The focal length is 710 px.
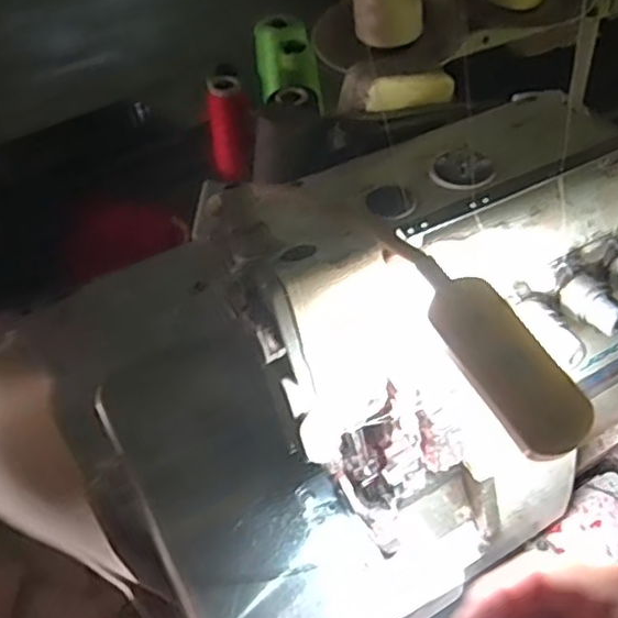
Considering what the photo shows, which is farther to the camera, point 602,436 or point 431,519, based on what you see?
point 602,436

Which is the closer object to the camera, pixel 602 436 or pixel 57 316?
pixel 602 436

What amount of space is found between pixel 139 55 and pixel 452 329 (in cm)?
241.9

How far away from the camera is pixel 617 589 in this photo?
242 mm

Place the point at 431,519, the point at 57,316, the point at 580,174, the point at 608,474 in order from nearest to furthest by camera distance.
1. the point at 580,174
2. the point at 431,519
3. the point at 608,474
4. the point at 57,316

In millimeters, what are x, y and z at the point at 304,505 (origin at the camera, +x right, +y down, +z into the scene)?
(0, 100, 362)

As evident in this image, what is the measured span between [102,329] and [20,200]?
55.6cm

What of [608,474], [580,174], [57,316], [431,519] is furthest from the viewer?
[57,316]

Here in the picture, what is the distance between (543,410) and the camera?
0.25m

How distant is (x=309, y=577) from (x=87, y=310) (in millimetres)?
408

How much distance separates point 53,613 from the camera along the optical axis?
40.4cm

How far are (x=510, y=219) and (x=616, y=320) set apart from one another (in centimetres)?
6.9

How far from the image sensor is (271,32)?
1.06 metres

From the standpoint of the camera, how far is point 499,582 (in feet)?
0.84

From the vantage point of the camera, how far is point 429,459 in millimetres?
350

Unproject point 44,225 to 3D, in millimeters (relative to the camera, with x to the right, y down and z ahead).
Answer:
(-391, -124, 1170)

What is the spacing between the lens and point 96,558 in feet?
1.18

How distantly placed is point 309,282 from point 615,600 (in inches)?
6.46

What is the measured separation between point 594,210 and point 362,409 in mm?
148

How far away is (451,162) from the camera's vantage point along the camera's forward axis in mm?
351

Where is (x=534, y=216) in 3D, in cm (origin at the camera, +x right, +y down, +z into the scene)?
(10.8, -4.4, 32.5)

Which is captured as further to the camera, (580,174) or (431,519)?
(431,519)

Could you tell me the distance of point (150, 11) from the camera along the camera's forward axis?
8.550ft
